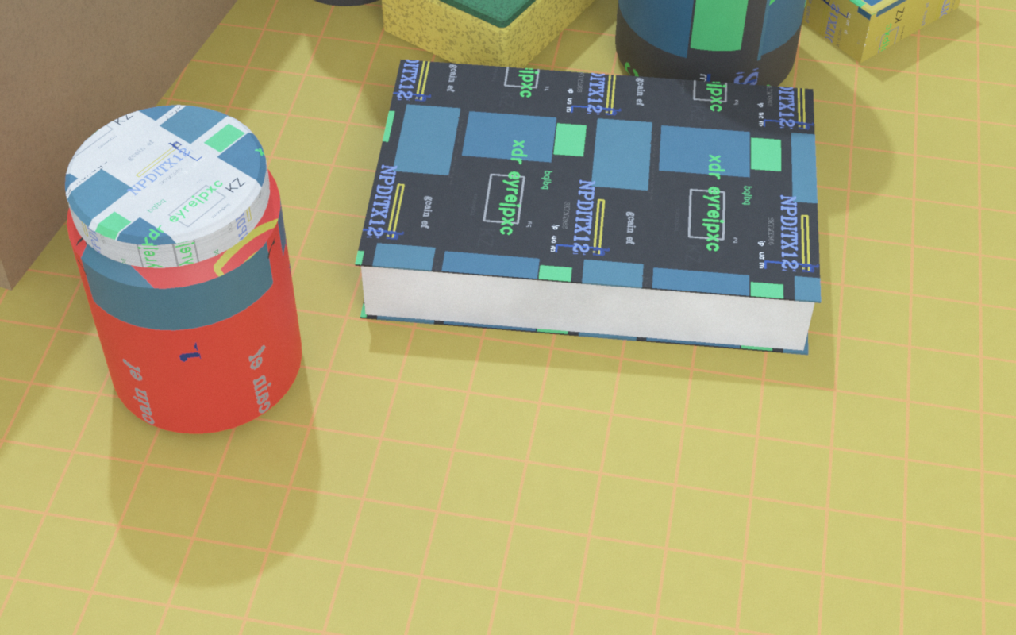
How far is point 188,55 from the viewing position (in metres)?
0.74

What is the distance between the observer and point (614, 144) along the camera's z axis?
0.66m

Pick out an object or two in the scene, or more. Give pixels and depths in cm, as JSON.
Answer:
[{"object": "jar", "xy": [185, 267], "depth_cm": 52.9}]

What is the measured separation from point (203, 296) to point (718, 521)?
0.663ft

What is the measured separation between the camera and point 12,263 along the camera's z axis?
2.098 feet

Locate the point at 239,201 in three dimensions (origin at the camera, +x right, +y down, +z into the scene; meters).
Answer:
(-0.090, -0.039, 0.527)

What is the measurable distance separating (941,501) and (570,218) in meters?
0.18

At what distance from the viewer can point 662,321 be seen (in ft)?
2.04

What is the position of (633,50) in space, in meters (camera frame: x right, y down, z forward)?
(0.057, -0.121, 0.714)

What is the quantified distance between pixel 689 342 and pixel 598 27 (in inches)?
7.86

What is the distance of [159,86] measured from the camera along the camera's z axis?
717mm

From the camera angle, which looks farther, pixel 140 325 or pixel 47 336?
pixel 47 336

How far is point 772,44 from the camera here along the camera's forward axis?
69.5cm

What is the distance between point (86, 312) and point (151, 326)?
4.13 inches

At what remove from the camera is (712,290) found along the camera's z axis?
1.981 feet

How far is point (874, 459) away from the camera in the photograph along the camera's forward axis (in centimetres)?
59.3

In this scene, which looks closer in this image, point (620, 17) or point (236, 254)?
point (236, 254)

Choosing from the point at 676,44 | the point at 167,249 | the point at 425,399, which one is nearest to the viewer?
the point at 167,249
